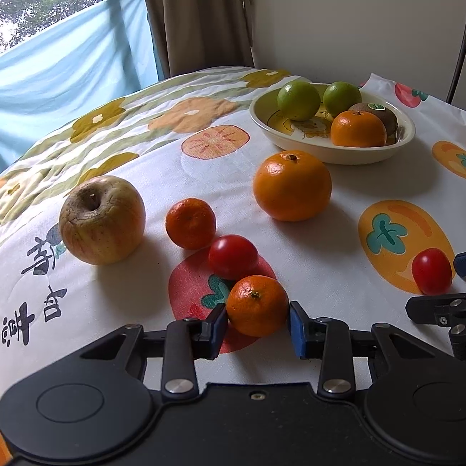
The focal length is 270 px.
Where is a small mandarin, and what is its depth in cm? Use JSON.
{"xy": [257, 306], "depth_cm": 13.5}
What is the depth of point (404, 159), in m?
0.265
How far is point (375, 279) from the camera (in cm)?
17.8
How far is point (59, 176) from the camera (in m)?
0.674
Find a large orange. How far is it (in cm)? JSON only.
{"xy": [292, 184], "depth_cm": 18.5}
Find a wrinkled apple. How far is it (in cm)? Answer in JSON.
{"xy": [102, 219], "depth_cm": 16.3}
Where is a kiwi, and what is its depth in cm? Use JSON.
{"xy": [385, 113], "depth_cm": 25.6}
